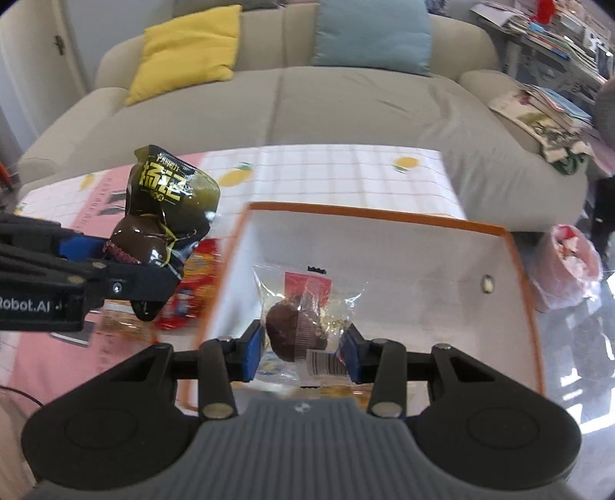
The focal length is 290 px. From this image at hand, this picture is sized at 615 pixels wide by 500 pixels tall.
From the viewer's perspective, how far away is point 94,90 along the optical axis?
99.1 cm

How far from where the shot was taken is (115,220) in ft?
1.54

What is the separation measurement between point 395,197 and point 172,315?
0.39 metres

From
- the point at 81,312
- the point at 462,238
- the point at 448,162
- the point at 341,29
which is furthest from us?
the point at 341,29

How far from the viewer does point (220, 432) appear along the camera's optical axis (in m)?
0.05

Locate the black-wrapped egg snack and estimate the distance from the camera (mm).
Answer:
(169, 207), 146 mm

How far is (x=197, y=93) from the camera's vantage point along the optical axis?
77.9 cm

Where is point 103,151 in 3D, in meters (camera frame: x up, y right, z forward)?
(0.322, -0.595, 0.660)

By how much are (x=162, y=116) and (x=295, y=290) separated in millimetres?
846

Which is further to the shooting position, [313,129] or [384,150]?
[313,129]

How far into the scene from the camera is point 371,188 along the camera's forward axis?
475mm

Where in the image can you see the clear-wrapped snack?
(300, 324)

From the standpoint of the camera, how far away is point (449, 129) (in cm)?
59.9

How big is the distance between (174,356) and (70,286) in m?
0.04

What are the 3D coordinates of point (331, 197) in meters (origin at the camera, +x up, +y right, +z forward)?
(0.103, 0.046, 0.464)

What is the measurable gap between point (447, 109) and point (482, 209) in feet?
0.95

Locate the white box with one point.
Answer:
(423, 270)

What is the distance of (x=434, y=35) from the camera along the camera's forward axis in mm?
831

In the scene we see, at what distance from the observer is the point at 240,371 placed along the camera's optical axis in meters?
0.09

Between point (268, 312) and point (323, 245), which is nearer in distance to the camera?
point (268, 312)
